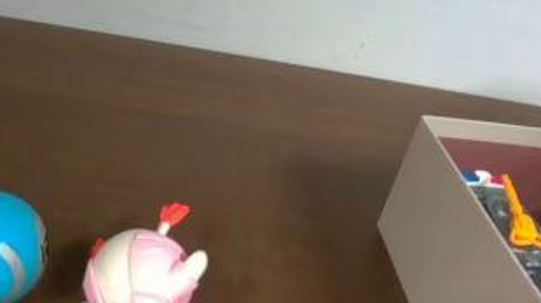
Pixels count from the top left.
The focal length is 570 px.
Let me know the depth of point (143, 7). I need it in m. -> 0.597 m
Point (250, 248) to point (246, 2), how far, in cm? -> 31.9 cm
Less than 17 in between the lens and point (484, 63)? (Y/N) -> N
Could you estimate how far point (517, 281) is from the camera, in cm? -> 25.3 cm
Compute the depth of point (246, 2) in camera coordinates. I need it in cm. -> 59.8 cm
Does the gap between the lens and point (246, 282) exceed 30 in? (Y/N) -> N
